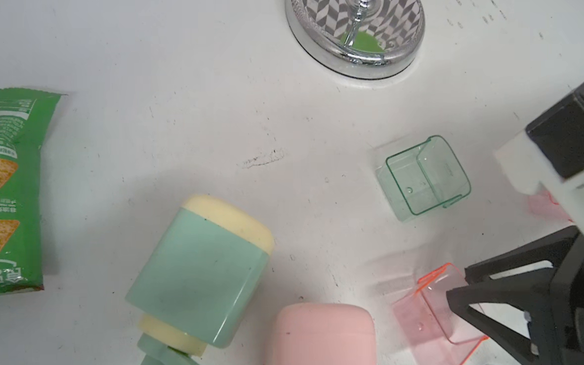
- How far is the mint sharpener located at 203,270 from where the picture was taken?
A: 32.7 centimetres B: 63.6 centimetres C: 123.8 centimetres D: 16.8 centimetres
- D
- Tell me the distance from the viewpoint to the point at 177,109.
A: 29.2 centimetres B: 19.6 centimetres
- A
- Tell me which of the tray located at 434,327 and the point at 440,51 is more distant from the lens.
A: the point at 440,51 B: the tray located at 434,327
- A
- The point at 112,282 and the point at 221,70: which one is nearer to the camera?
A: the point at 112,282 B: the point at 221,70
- A
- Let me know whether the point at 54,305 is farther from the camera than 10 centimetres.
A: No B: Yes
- B
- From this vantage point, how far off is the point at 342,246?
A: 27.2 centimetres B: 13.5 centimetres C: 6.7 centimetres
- A
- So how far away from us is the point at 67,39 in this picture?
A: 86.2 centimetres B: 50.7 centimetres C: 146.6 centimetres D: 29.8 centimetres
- D
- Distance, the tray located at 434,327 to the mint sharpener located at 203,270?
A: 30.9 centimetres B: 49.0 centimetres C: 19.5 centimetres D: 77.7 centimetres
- C
